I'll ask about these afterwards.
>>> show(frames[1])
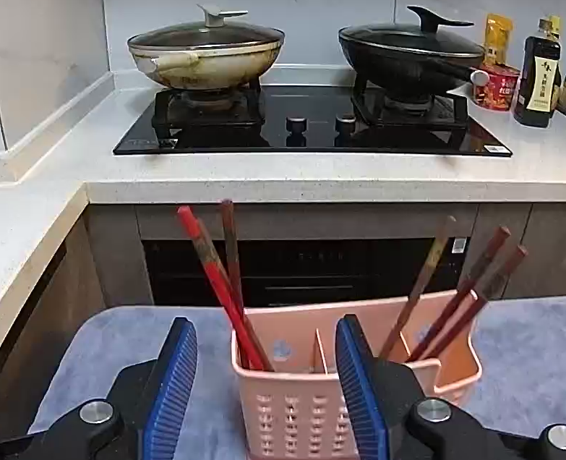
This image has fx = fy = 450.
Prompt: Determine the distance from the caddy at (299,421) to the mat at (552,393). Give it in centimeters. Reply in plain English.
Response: Going straight from the caddy at (299,421) to the mat at (552,393) covers 29.7 centimetres.

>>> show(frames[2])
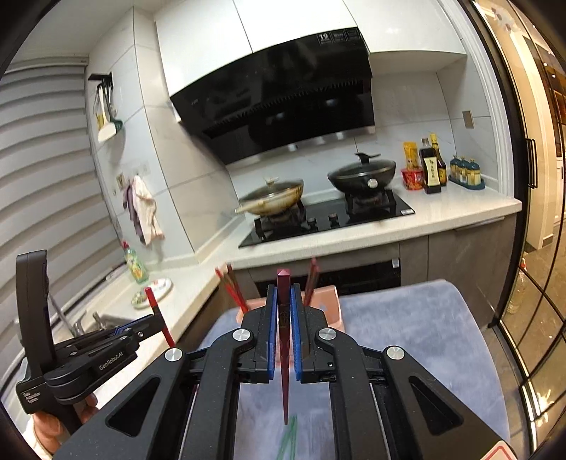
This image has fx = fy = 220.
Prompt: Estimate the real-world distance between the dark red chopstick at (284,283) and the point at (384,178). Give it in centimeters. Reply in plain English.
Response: The 3D distance between the dark red chopstick at (284,283) and the point at (384,178) comes to 85.1 centimetres.

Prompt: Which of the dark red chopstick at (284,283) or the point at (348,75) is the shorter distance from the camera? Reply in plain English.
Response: In the depth comparison of the dark red chopstick at (284,283) and the point at (348,75), the closer one is the dark red chopstick at (284,283).

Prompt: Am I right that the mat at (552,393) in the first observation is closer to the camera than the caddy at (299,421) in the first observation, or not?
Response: no

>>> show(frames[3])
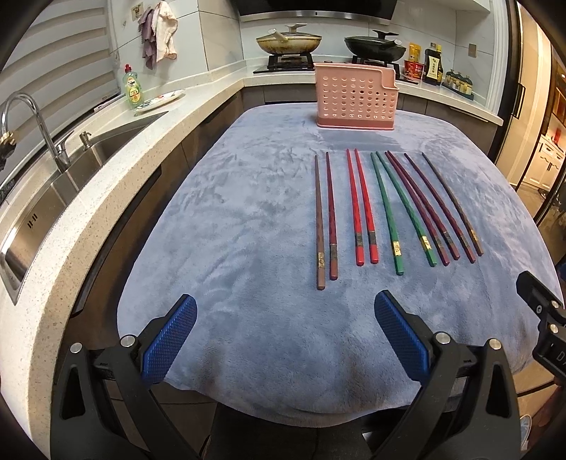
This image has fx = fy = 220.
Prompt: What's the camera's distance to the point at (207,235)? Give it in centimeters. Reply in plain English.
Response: The range from the camera to the point at (207,235) is 25.6 centimetres.

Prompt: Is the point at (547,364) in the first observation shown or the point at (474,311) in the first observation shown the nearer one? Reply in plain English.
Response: Between the point at (547,364) in the first observation shown and the point at (474,311) in the first observation shown, the lens is nearest to the point at (474,311) in the first observation shown.

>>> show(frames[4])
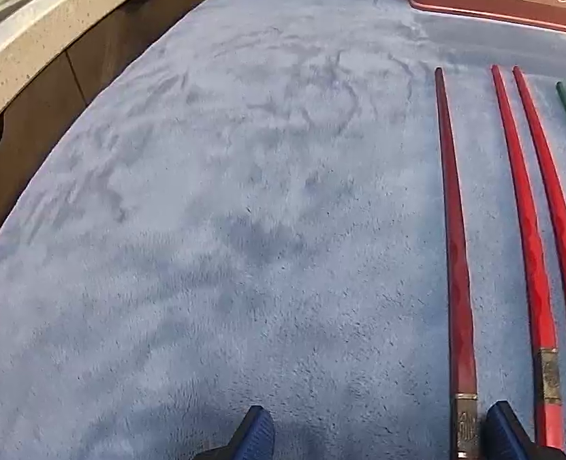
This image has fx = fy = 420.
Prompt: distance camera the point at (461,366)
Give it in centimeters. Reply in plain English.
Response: The distance between the lens and the point at (461,366) is 11.7 centimetres.

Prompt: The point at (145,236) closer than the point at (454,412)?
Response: no

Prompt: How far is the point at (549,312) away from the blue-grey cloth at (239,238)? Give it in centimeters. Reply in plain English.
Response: Between the point at (549,312) and the blue-grey cloth at (239,238), the distance is 12.0 centimetres.

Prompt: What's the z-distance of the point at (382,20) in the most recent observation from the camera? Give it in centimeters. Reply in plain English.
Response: Relative to the camera, the point at (382,20) in the most recent observation sits at a depth of 30.1 centimetres.

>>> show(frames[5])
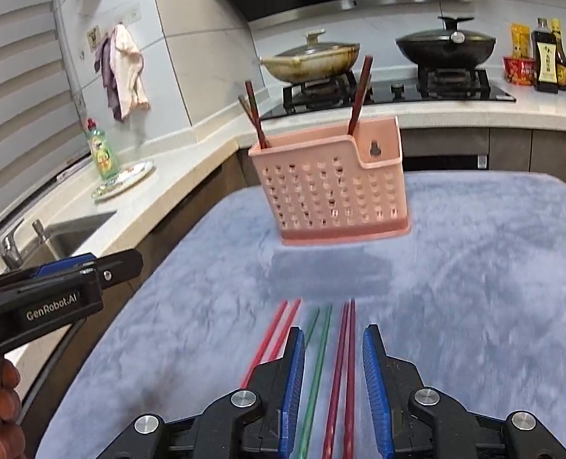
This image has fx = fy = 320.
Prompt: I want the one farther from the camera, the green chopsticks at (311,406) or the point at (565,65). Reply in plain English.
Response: Between the green chopsticks at (311,406) and the point at (565,65), the greater distance from the camera belongs to the point at (565,65).

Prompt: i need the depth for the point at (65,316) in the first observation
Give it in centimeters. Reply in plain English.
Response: The picture puts the point at (65,316) in the first observation at a depth of 60.9 centimetres.

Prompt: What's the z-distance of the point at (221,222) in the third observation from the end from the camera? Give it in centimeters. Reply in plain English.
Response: From where the picture was taken, the point at (221,222) in the third observation from the end is about 26.8 centimetres away.

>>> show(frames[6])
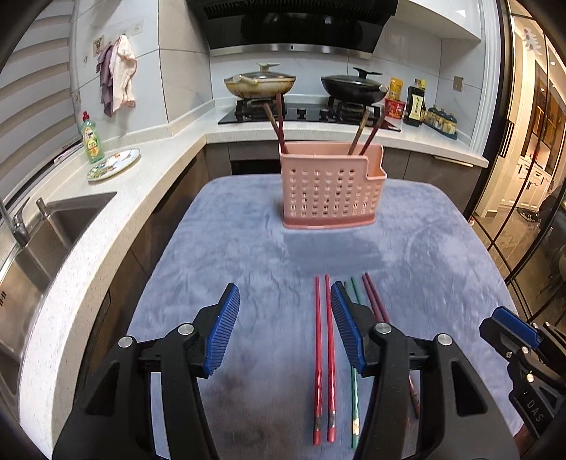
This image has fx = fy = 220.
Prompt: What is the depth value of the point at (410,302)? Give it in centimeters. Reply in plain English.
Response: By my estimate, the point at (410,302) is 27.5 centimetres from the camera.

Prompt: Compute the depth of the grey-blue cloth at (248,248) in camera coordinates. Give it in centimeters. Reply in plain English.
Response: In this image, the depth of the grey-blue cloth at (248,248) is roughly 37.1 centimetres.

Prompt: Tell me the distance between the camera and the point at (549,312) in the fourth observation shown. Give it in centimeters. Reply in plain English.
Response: The point at (549,312) in the fourth observation shown lies at roughly 12.1 centimetres from the camera.

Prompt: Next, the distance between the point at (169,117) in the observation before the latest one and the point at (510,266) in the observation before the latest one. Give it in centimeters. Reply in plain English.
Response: The estimated distance from the point at (510,266) in the observation before the latest one to the point at (169,117) in the observation before the latest one is 96.6 centimetres.

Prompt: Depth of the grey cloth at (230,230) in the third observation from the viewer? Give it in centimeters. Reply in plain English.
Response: From where the picture was taken, the grey cloth at (230,230) in the third observation is about 25.8 centimetres away.

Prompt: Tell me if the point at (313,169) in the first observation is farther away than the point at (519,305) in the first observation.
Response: yes

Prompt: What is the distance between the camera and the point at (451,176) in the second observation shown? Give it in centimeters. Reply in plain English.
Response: From the lens, the point at (451,176) in the second observation shown is about 95.3 centimetres away.

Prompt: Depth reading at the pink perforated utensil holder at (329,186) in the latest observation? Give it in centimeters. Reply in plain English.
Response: Seen from the camera, the pink perforated utensil holder at (329,186) in the latest observation lies at a depth of 34.8 centimetres.

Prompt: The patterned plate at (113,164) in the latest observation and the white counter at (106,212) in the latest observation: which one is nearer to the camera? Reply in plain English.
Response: Measured from the camera, the closer of the patterned plate at (113,164) in the latest observation and the white counter at (106,212) in the latest observation is the white counter.

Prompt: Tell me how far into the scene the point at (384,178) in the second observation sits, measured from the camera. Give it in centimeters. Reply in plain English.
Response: Seen from the camera, the point at (384,178) in the second observation lies at a depth of 81.0 centimetres.

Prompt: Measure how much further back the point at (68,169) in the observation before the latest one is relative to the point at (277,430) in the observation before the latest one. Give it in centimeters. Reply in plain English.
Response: The front-to-back separation from the point at (277,430) in the observation before the latest one back to the point at (68,169) in the observation before the latest one is 93.3 centimetres.

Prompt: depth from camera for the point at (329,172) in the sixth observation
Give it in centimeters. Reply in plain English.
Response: The z-distance from the camera to the point at (329,172) in the sixth observation is 33.0 centimetres.

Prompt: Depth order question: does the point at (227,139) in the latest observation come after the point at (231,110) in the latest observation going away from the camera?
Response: no

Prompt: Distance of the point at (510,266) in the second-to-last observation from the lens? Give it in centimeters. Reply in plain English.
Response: The distance from the camera to the point at (510,266) in the second-to-last observation is 29.3 centimetres.

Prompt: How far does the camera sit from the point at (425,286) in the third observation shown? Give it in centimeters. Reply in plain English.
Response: The range from the camera to the point at (425,286) in the third observation shown is 18.3 centimetres.

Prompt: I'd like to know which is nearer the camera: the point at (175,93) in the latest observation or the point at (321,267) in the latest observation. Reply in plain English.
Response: In the comparison between the point at (175,93) in the latest observation and the point at (321,267) in the latest observation, the closer to the camera is the point at (321,267) in the latest observation.

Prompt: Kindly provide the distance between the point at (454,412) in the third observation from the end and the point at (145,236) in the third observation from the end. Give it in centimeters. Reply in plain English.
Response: Straight-line distance, the point at (454,412) in the third observation from the end to the point at (145,236) in the third observation from the end: 14.0 centimetres.

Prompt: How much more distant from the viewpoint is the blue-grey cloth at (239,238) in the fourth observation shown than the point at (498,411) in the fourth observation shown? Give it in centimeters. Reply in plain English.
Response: The blue-grey cloth at (239,238) in the fourth observation shown is more remote from the camera than the point at (498,411) in the fourth observation shown by 7.3 centimetres.

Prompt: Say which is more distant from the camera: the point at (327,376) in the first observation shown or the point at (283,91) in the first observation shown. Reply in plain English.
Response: Checking the point at (327,376) in the first observation shown against the point at (283,91) in the first observation shown, the farther from the camera turns out to be the point at (283,91) in the first observation shown.

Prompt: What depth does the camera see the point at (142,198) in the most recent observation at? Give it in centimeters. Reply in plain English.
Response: From the lens, the point at (142,198) in the most recent observation is about 37.8 centimetres away.

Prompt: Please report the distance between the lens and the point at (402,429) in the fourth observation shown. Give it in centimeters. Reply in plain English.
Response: The distance between the camera and the point at (402,429) in the fourth observation shown comes out to 10.9 centimetres.

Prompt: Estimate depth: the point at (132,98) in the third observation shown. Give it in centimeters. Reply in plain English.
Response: Along the camera's viewing axis, the point at (132,98) in the third observation shown is 64.8 centimetres out.

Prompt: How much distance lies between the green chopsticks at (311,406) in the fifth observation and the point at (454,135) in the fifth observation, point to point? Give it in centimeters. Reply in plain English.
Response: Between the green chopsticks at (311,406) in the fifth observation and the point at (454,135) in the fifth observation, the distance is 71.5 centimetres.

